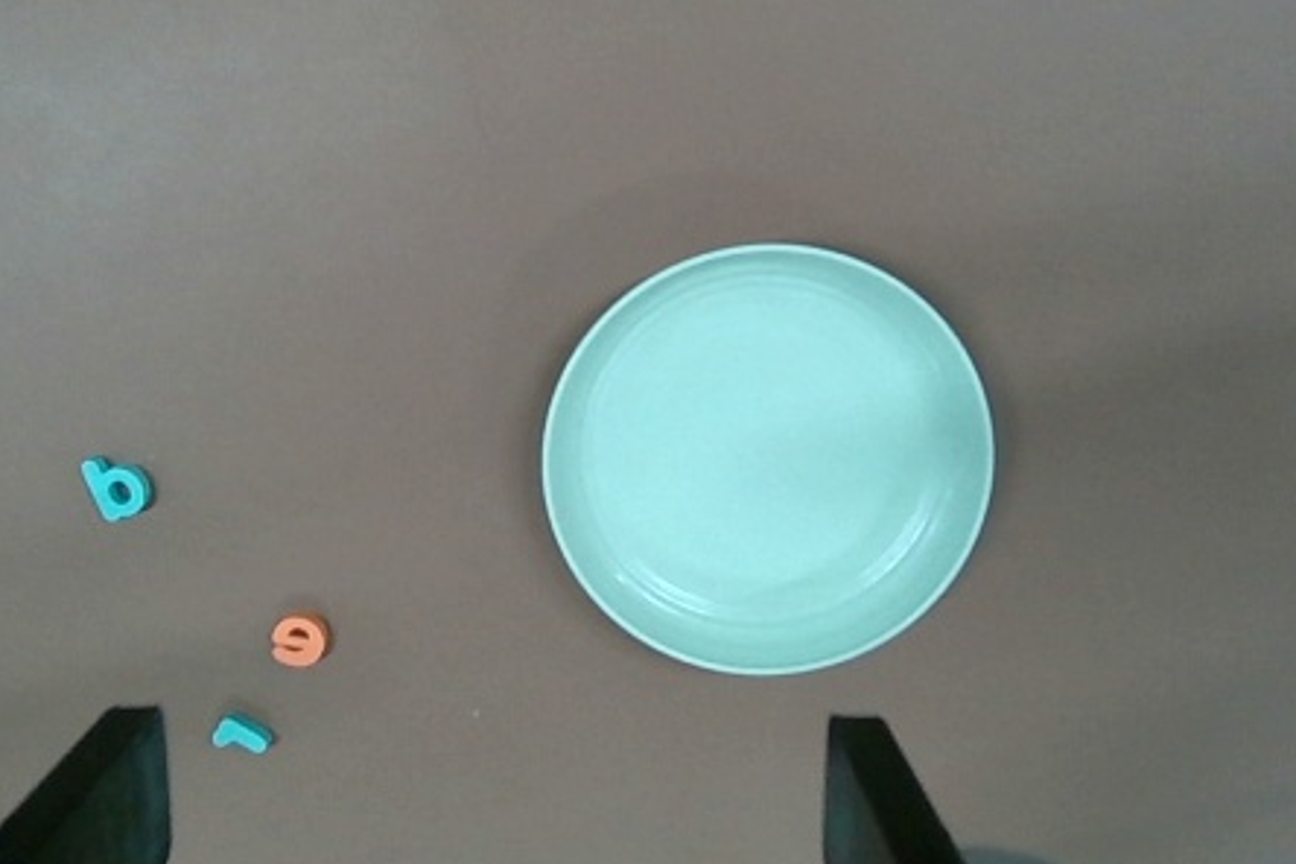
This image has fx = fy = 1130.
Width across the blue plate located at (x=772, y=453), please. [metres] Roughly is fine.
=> Side to side, the width of the blue plate located at (x=772, y=453) is about 0.20 metres.
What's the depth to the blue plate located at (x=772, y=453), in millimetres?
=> The distance from the camera to the blue plate located at (x=772, y=453) is 521 millimetres.
